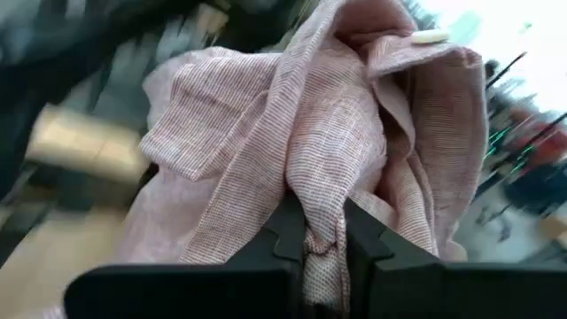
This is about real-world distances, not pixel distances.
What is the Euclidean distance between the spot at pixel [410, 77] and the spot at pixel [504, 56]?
Roughly 4294mm in a straight line.
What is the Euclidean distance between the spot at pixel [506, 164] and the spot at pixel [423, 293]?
Roughly 3641mm in a straight line.
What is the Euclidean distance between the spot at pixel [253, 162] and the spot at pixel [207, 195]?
Roughly 41mm in a straight line.
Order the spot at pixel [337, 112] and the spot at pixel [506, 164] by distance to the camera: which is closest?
The closer one is the spot at pixel [337, 112].
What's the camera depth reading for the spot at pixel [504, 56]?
Estimated at 3361mm.
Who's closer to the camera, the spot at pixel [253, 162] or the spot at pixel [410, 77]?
The spot at pixel [253, 162] is the nearer one.
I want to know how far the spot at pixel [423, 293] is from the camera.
Around 42mm.
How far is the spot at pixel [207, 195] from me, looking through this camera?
I'd say 127mm.
